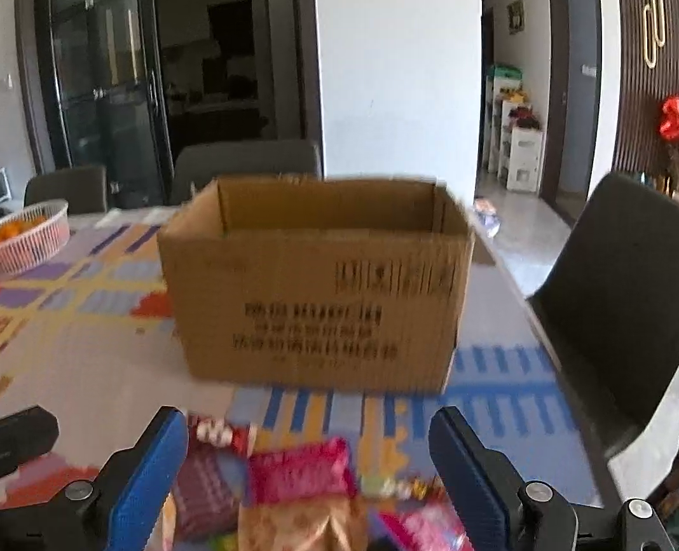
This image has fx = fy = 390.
The distance from the camera to the surface at (385,115) is 138.7cm.
From the lens, the surface at (172,371) is about 35.9cm away.
As the crow flies, the surface at (306,546) to the surface at (385,115) is 143.7cm.
The nearer to the camera, of the surface at (178,400) and the surface at (227,156), is the surface at (178,400).
In this image, the depth of the surface at (255,20) is roughly 145.5cm.
Of the surface at (306,546) and the surface at (75,89), the camera is closer to the surface at (306,546).
